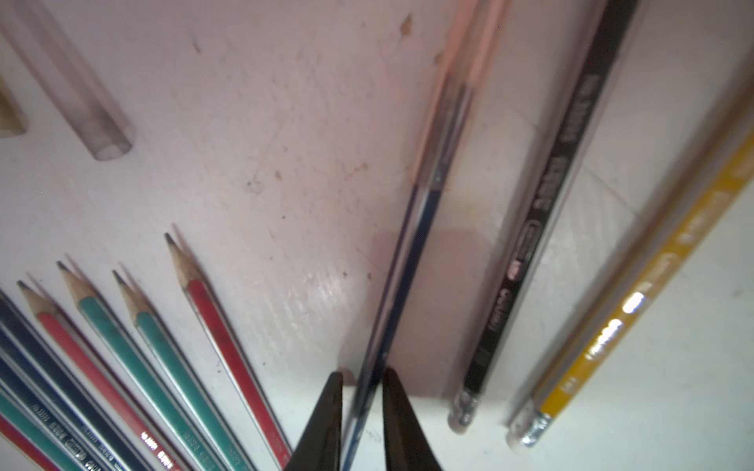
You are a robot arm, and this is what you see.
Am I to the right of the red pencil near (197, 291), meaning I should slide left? Yes
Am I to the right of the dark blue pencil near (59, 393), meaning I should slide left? Yes
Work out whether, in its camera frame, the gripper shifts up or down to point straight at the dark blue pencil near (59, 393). Down
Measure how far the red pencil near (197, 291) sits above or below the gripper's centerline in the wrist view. 0.027 metres up
